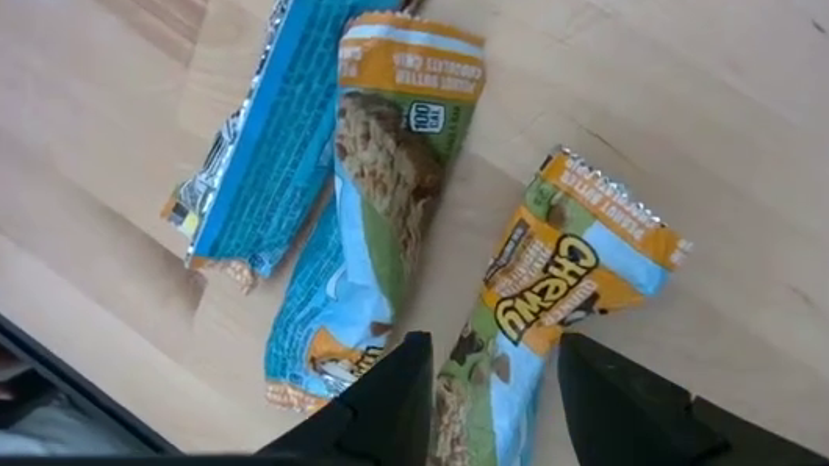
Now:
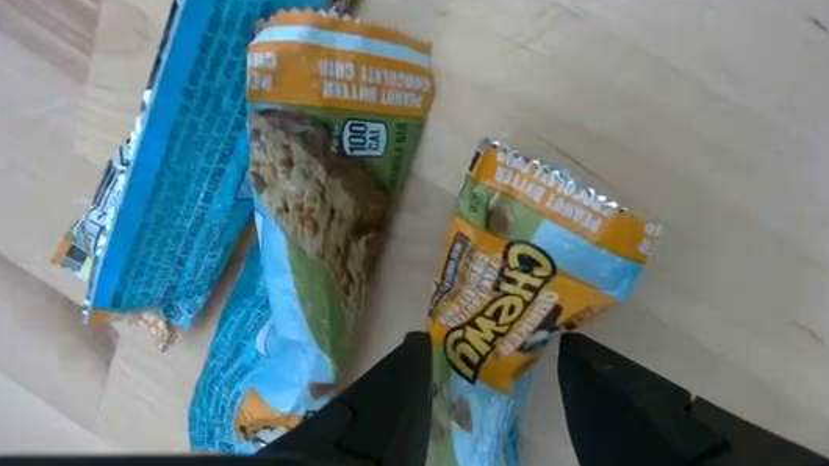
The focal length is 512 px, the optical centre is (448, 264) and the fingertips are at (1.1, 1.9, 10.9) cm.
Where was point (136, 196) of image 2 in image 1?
[239, 162]
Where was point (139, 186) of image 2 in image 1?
[242, 154]
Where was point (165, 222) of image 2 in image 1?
[258, 185]
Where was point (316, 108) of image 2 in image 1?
[389, 92]
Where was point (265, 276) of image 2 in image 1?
[340, 229]
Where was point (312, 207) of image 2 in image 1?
[382, 173]
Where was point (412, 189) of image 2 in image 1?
[462, 162]
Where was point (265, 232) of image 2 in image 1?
[342, 192]
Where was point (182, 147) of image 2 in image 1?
[277, 122]
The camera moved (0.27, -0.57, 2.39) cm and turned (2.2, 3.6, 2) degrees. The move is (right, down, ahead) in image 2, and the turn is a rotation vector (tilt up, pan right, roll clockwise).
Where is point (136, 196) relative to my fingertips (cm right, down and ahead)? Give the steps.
In image 1: (239, 162)
Lens distortion: small
Corrected for the turn = (239, 162) rotated by (-2.2, -3.6, -2) degrees = (199, 188)
Disparity in x = 199 − 136 = 63 px
Pixels from centre = 199 − 448 = -249 px
Depth = (focal length × move right − pixels from centre × move ahead) / disparity = (512 × 0.27 − (-249) × 2.39) / 63 = (138.24 − (-595.11)) / 63 = 733.35 / 63 = 11.6 cm
Right of the camera = (x − centre x) × depth / focal length = (136 − 448) × 11.6 / 512 = -7.1 cm
Down from the camera = (y − centre y) × depth / focal length = (196 − 264) × 11.6 / 512 = -1.5 cm
Offset = (right, down, depth) − fingertips = (-7.1, -1.5, 11.6) − (1.1, 1.9, 10.9) = (-8.2, -3.4, 0.7) cm
Is that point where the fingertips would close? no
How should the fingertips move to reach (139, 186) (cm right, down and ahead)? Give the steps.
In image 1: (242, 154)
Lens distortion: small
Corrected for the turn = (242, 154) rotated by (-2.2, -3.6, -2) degrees = (202, 180)
Disparity in x = 202 − 139 = 63 px
Pixels from centre = 202 − 448 = -246 px
Depth = (focal length × move right − pixels from centre × move ahead) / disparity = (512 × 0.27 − (-246) × 2.39) / 63 = (138.24 − (-587.94)) / 63 = 726.18 / 63 = 11.5 cm
Right of the camera = (x − centre x) × depth / focal length = (139 − 448) × 11.5 / 512 = -6.9 cm
Down from the camera = (y − centre y) × depth / focal length = (186 − 264) × 11.5 / 512 = -1.8 cm
Offset = (right, down, depth) − fingertips = (-6.9, -1.8, 11.5) − (1.1, 1.9, 10.9) = (-8.0, -3.7, 0.6) cm
Is that point where the fingertips would close? no
